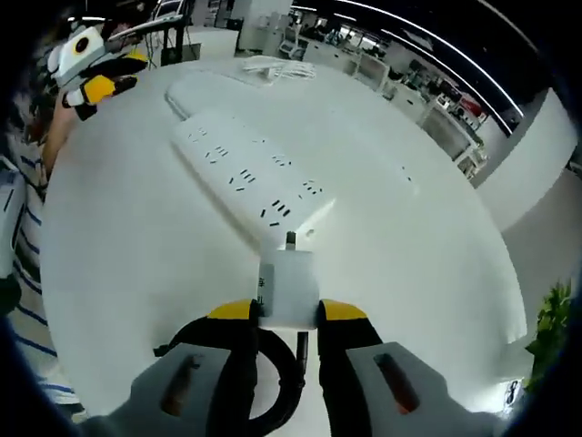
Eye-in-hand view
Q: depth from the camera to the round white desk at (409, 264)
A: Roughly 21.8 centimetres.
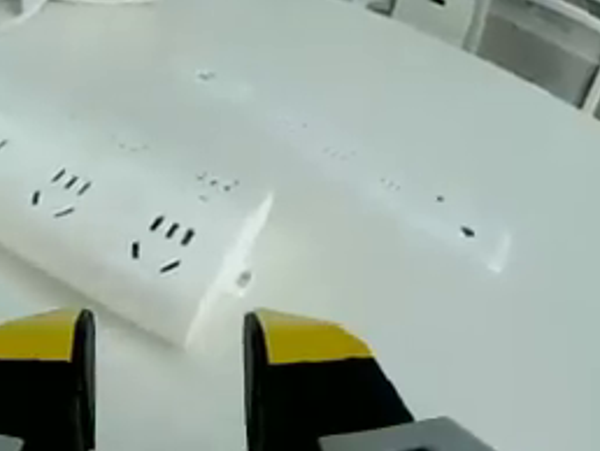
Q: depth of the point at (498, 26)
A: Roughly 125.6 centimetres.
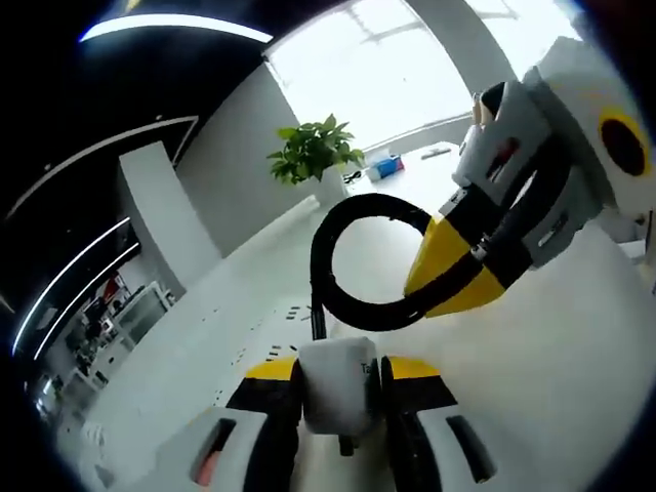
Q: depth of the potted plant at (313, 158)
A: Roughly 71.7 centimetres.
